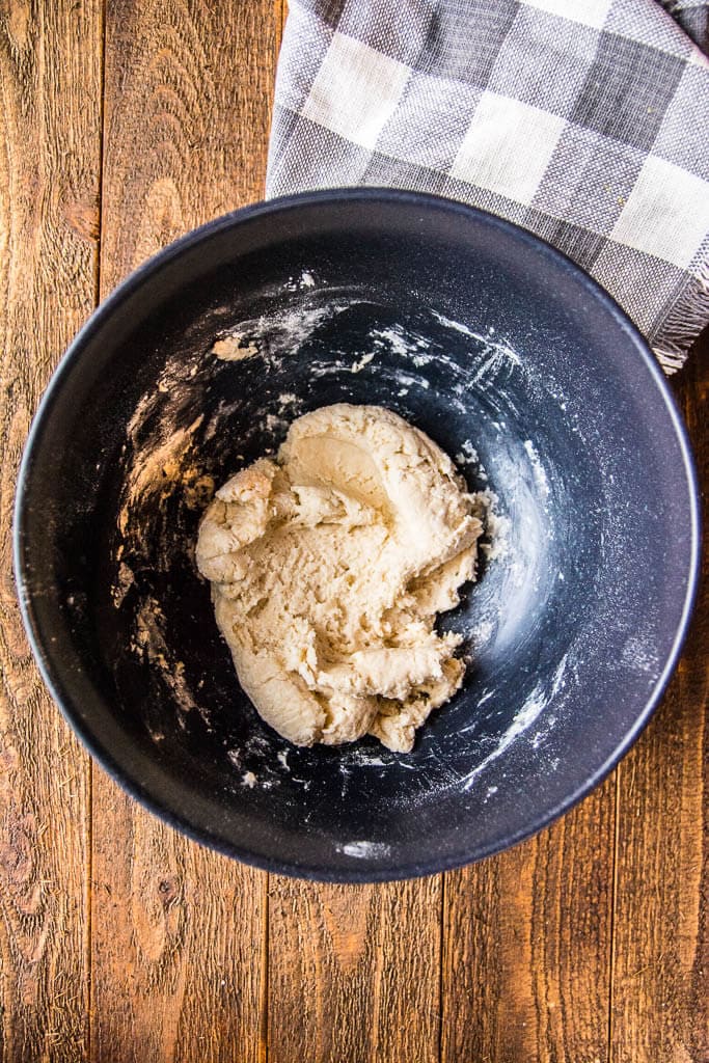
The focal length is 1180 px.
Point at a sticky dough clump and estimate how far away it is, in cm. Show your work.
Pixel: (344, 576)
Endpoints: (337, 742), (347, 404)
Apparent span = sqrt((347 - 337)^2 + (742 - 404)^2) = 338 px
Actual span: about 14.1 cm
Distance from the camera = focal length * actual span / apparent span = 1180 * 14.1 / 338 = 49.2 cm
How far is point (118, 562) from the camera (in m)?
0.467
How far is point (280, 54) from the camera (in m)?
0.492
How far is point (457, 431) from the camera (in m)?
0.506
